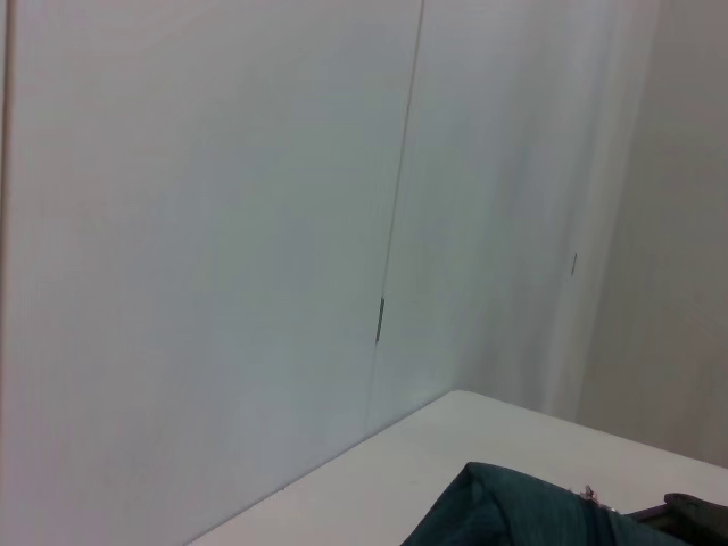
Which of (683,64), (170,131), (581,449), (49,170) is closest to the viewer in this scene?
(49,170)

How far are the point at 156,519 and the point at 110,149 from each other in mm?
236

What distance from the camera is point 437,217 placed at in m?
0.715

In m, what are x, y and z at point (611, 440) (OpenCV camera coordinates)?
(0.281, 0.182, 0.771)

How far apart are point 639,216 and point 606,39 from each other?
0.537m

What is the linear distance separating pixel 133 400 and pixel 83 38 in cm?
19.9

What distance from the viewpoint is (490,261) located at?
88.7cm

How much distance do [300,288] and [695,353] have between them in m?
1.281

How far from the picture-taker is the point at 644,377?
1582mm

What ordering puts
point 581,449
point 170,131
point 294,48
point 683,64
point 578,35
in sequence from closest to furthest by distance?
1. point 170,131
2. point 294,48
3. point 581,449
4. point 578,35
5. point 683,64

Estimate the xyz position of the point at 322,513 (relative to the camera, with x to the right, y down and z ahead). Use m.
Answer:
(-0.026, 0.182, 0.534)

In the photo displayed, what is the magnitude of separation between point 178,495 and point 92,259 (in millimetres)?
182

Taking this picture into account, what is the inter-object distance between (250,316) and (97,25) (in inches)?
8.48

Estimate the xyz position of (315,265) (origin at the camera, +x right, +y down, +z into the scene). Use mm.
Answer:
(-32, -8, 537)

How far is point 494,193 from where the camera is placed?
0.843 meters

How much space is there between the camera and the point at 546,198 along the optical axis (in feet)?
3.412

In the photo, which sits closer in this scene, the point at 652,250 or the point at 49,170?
the point at 49,170

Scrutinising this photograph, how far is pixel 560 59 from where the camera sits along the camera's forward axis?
0.956 m

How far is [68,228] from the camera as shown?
34.1 centimetres

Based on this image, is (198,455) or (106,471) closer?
(106,471)

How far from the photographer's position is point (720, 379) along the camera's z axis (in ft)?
4.956

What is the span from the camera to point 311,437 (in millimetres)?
588

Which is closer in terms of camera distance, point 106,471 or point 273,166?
point 106,471
